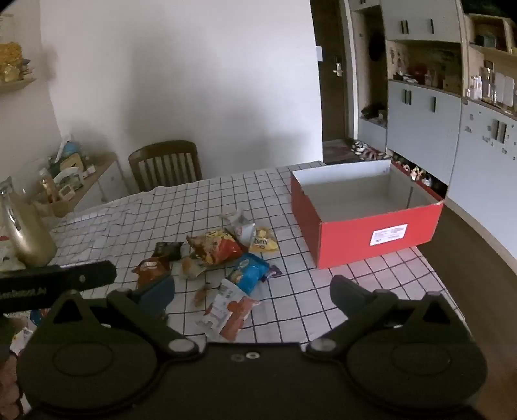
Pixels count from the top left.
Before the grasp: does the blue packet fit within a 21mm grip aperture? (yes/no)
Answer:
No
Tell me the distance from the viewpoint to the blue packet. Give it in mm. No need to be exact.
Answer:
397mm or so.
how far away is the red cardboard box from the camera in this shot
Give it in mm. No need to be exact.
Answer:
569mm, roughly.
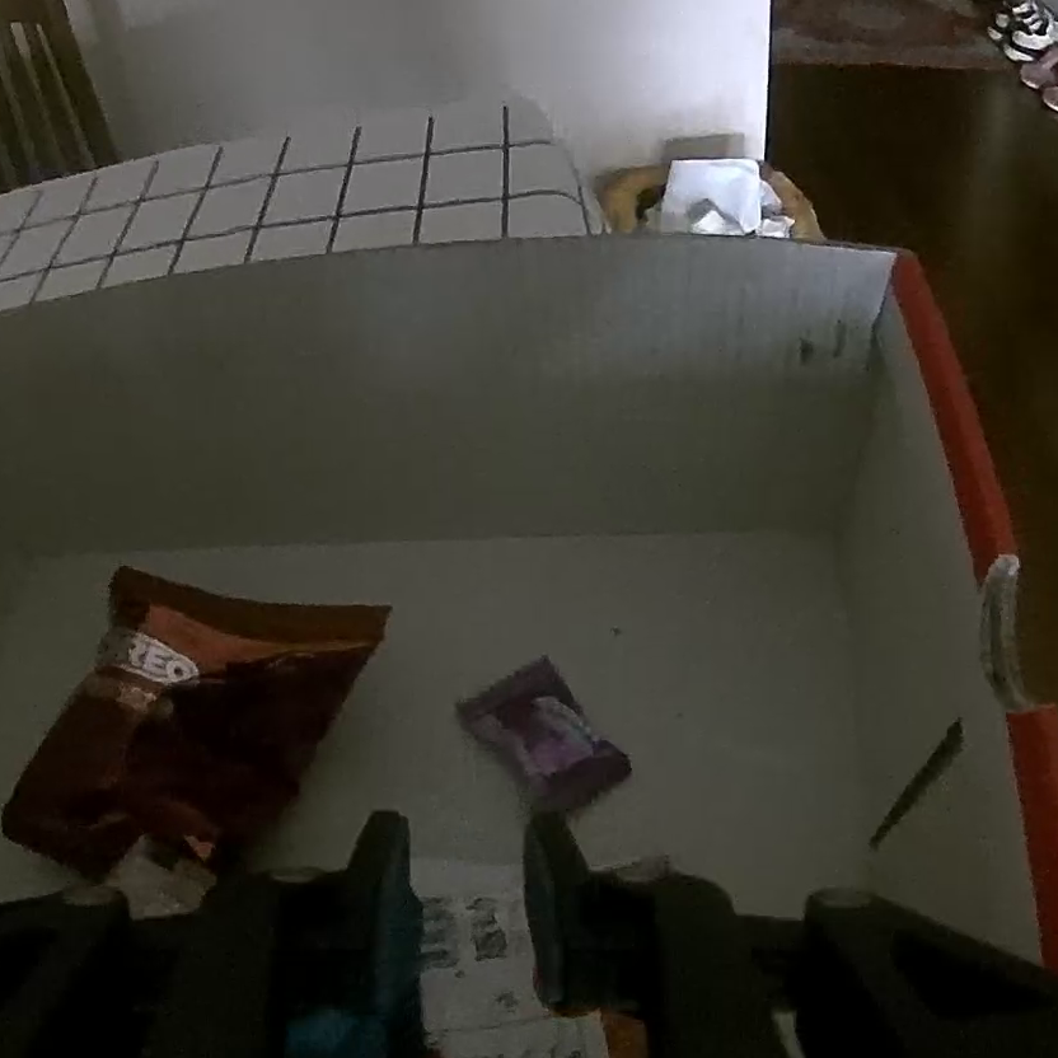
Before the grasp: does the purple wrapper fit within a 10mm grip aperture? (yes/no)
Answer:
No
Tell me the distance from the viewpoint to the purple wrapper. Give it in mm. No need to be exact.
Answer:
251mm or so.
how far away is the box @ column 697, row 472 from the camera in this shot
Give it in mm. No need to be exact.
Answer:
254mm, roughly.
